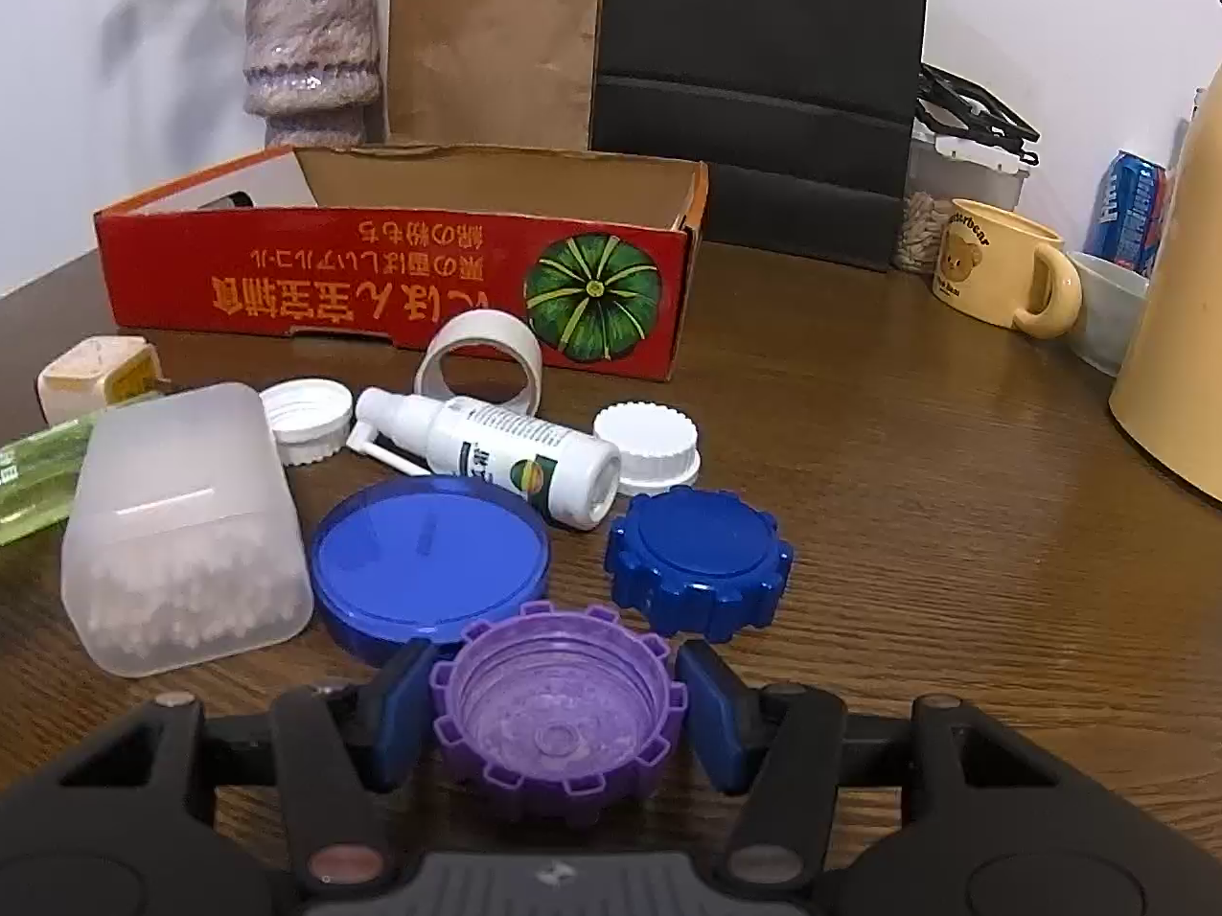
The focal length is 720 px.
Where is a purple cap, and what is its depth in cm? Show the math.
Pixel: (559, 709)
Opposite edges: (433, 698), (679, 727)
Apparent span = √((679 − 433)² + (727 − 698)²) = 248 px
True span ≈ 4.6 cm
Depth = focal length × true span ÷ apparent span = 720 × 4.6 ÷ 248 = 13.4 cm
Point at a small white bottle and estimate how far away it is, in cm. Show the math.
Pixel: (564, 471)
Opposite edges: (477, 477), (500, 407)
Apparent span = √((500 − 477)² + (477 − 407)²) = 74 px
True span ≈ 2.3 cm
Depth = focal length × true span ÷ apparent span = 720 × 2.3 ÷ 74 = 22.4 cm
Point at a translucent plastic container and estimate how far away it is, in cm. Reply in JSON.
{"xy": [181, 549], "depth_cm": 15.1}
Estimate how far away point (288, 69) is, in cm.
52.0
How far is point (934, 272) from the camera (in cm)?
48.5
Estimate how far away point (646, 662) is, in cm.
13.9
